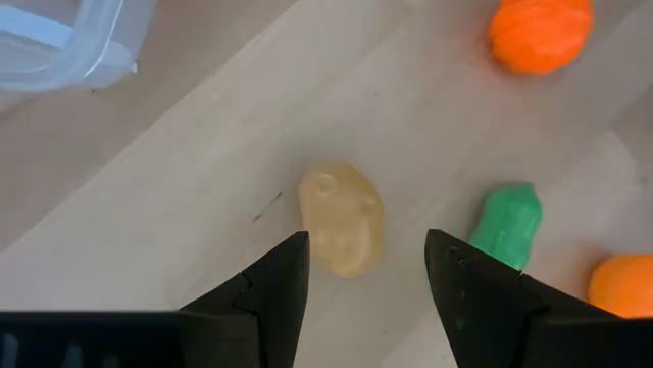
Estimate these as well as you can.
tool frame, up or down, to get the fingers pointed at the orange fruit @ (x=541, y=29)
up
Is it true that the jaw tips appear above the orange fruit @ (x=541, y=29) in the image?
no
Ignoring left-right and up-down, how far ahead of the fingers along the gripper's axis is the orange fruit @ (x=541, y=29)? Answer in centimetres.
9.5 cm
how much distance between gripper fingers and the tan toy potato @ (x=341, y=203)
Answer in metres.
0.049 m
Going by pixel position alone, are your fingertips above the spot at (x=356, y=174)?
no
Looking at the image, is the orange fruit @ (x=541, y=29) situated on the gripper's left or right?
right
